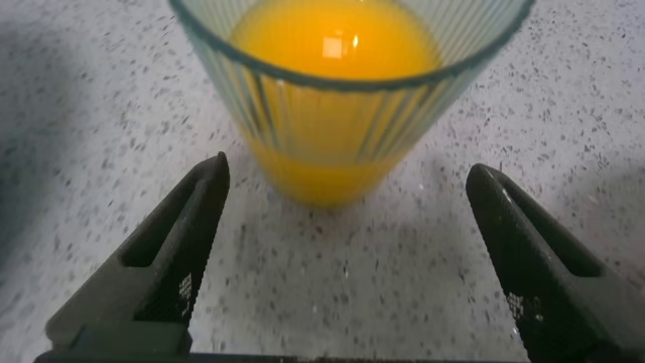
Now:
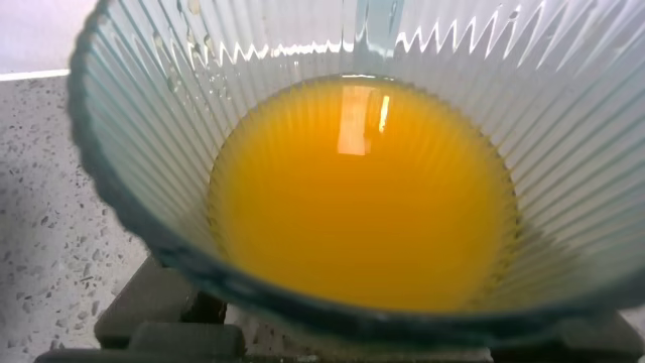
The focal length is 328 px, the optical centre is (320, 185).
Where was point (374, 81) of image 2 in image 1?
out of view
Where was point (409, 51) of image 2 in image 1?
out of view
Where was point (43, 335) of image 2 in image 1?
[96, 157]
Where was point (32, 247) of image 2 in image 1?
[77, 95]
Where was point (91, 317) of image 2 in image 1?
[130, 148]
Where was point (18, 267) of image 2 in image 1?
[69, 109]
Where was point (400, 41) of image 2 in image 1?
out of view
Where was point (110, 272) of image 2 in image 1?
[141, 119]
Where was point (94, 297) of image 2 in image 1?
[131, 136]
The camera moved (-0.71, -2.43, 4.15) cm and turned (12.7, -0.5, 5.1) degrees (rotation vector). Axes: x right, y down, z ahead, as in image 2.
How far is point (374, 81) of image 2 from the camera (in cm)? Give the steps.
Same point in image 1: out of view, so can't triangulate
Depth ≈ 16.5 cm
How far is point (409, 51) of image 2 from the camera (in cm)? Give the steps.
Same point in image 1: out of view, so can't triangulate
Depth ≈ 15.8 cm
